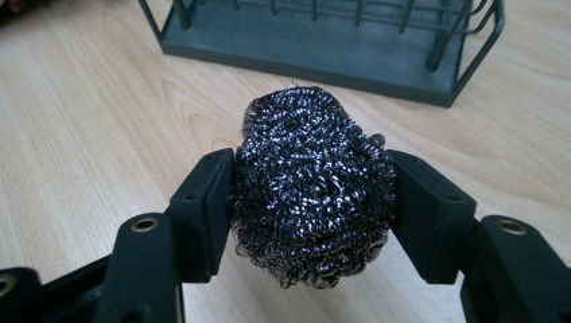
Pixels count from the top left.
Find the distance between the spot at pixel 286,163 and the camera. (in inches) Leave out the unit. 3.5
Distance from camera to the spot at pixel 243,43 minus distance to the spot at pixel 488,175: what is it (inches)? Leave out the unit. 2.0
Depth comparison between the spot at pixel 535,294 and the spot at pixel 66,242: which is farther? spot at pixel 66,242
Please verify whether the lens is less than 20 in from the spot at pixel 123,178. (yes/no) yes
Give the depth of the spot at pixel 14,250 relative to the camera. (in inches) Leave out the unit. 6.7
